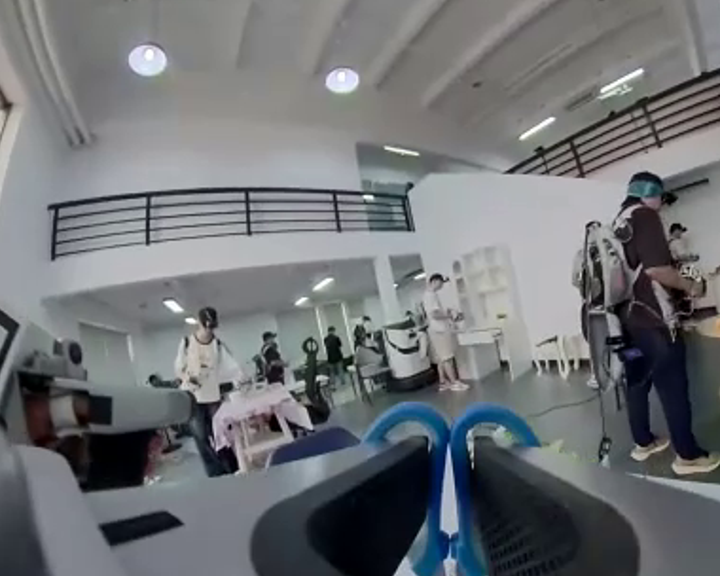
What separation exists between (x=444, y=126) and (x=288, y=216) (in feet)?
15.261

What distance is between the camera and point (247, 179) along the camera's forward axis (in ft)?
15.619

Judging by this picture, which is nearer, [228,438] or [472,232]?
[228,438]

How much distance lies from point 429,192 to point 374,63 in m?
3.045

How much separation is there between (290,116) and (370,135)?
5.332 feet

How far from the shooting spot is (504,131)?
23.408 feet

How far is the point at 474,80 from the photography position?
5.382 meters

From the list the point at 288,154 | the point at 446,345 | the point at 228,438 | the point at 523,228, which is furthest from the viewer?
the point at 288,154

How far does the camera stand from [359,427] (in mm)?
3294

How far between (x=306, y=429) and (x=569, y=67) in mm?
8277

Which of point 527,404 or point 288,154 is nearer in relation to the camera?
point 527,404

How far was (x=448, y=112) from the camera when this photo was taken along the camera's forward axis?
655.3cm

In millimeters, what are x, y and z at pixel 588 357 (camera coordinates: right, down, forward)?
(2722, 862, 2683)

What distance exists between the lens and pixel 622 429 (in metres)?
1.292

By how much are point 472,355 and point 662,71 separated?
815.5 centimetres

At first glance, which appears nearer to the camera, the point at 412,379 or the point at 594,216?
the point at 594,216

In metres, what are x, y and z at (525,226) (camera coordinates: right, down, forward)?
(2.147, -0.858, 3.320)

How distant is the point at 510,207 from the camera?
3.482 meters

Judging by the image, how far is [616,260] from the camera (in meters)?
0.974

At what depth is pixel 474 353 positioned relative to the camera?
3.781m

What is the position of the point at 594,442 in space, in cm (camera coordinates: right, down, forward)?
(148.0, 105.8, 132.1)

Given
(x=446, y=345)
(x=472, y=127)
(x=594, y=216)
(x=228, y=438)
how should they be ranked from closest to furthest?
(x=228, y=438), (x=594, y=216), (x=446, y=345), (x=472, y=127)

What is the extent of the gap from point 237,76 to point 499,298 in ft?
19.997
